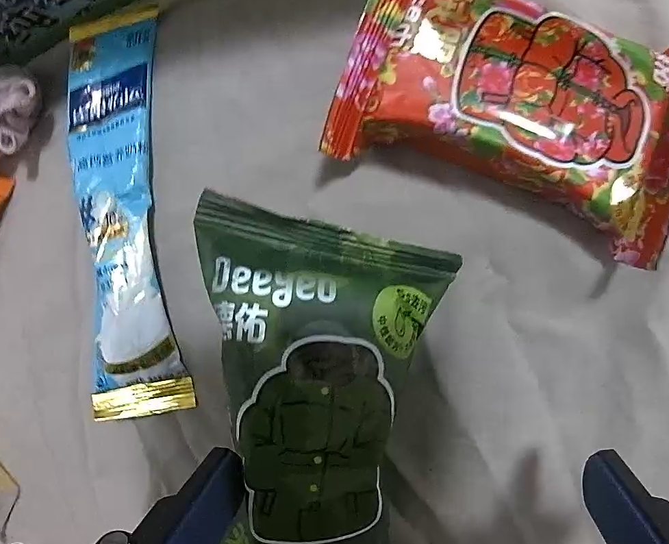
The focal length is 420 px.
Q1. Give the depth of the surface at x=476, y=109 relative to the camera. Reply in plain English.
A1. Relative to the camera, the surface at x=476, y=109 sits at a depth of 12.2 cm.

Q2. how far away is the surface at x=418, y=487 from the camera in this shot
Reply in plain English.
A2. The camera is separated from the surface at x=418, y=487 by 14.0 cm.

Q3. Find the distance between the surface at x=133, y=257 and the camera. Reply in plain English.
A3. The surface at x=133, y=257 has a depth from the camera of 15.9 cm.

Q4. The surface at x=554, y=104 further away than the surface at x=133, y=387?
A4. no

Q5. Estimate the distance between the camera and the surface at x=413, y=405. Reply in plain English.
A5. The surface at x=413, y=405 sits 14.0 cm from the camera.

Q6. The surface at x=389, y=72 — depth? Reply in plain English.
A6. The scene depth at the surface at x=389, y=72 is 12.6 cm.

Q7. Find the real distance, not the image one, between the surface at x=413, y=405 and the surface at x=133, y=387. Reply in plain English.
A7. distance from the surface at x=413, y=405 to the surface at x=133, y=387 is roughly 11.6 cm

